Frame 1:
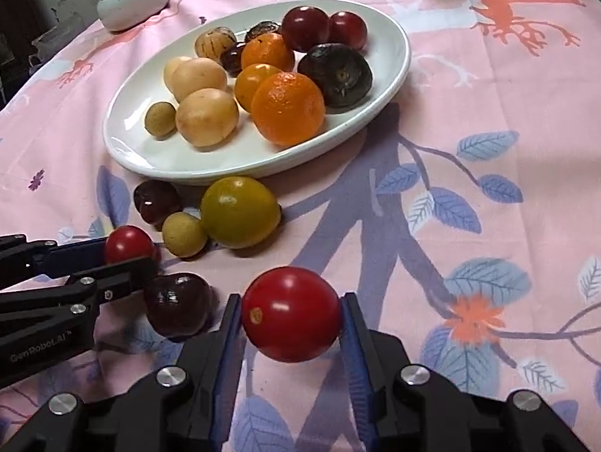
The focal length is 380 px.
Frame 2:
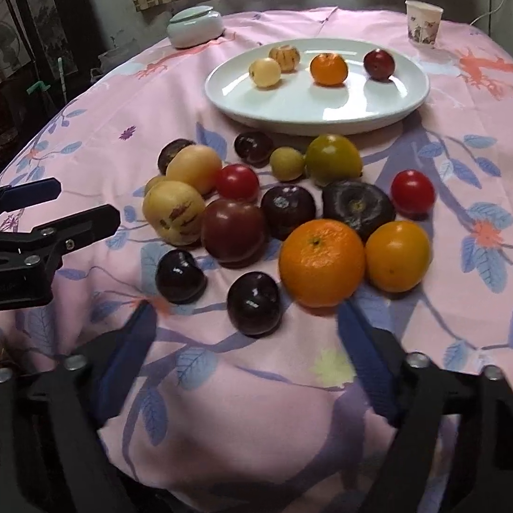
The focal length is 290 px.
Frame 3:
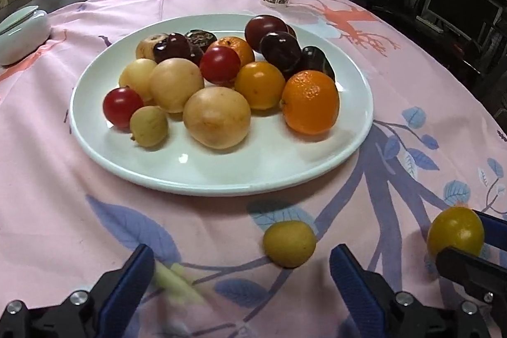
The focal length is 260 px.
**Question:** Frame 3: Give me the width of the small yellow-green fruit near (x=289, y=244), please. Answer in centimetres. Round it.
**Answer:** 3

